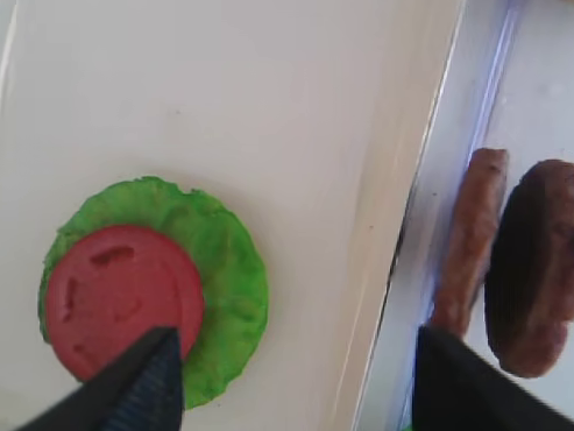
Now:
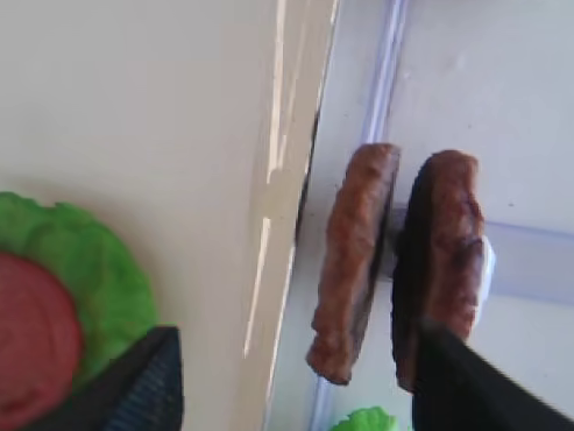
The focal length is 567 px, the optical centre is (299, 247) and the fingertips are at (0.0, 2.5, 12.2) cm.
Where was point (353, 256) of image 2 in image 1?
[479, 236]
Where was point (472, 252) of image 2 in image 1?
out of view
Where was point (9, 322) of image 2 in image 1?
[143, 291]
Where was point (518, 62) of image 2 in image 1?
out of view
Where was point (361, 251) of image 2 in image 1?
[486, 232]
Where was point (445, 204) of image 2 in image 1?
[559, 198]
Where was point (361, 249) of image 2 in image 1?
[486, 231]
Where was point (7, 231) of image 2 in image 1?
[149, 210]
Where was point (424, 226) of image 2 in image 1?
[534, 220]
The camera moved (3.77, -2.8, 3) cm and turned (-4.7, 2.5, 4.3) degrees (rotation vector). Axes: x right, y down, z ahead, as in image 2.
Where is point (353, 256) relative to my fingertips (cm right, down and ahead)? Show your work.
Match in image 1: (479, 236)
Lens distortion: small
Without the rotation = (479, 236) rotated by (4.7, -2.5, -4.3) degrees = (450, 177)
Disparity in x = 450 - 353 = 97 px
Pixels from centre = 450 - 299 = 151 px
Depth = (focal length · move right - pixels from centre · move ahead) / disparity = (567 · 3.77 - 151 · 3) / 97 = (2137.59 - 453) / 97 = 1684.59 / 97 = 17.4 cm
Right of the camera = (x - centre x) · depth / focal length = (353 - 299) · 17.4 / 567 = 1.7 cm
Down from the camera = (y - centre y) · depth / focal length = (256 - 247) · 17.4 / 567 = 0.3 cm
From the fingertips = (right, down, depth) - fingertips = (1.7, 0.3, 17.4) - (0.0, 2.5, 12.2) = (1.7, -2.2, 5.2) cm
Would the fingertips close on that exact spot? no
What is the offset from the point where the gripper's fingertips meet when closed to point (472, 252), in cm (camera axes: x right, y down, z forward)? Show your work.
Match in image 1: out of view, so can't triangulate
Estimated depth ≈ 17.0 cm
Right of the camera = (x - centre x) · depth / focal length = (472 - 299) · 17.0 / 567 = 5.2 cm
Down from the camera = (y - centre y) · depth / focal length = (252 - 247) · 17.0 / 567 = 0.1 cm
From the fingertips = (right, down, depth) - fingertips = (5.2, 0.1, 17.0) - (0.0, 2.5, 12.2) = (5.2, -2.4, 4.8) cm
Would the fingertips close on that exact spot? no
